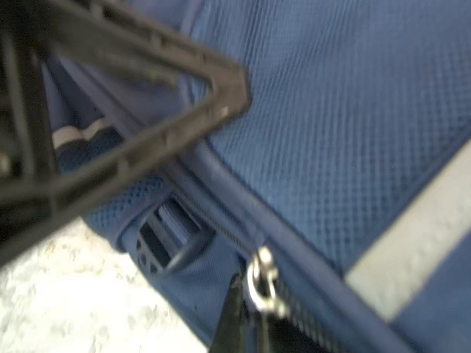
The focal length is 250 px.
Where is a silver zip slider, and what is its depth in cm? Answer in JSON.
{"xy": [262, 272], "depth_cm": 8.6}
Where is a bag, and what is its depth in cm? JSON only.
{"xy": [365, 46], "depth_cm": 8.5}
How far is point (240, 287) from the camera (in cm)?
8.2
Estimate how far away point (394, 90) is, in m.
0.076
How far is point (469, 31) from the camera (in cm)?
7.7
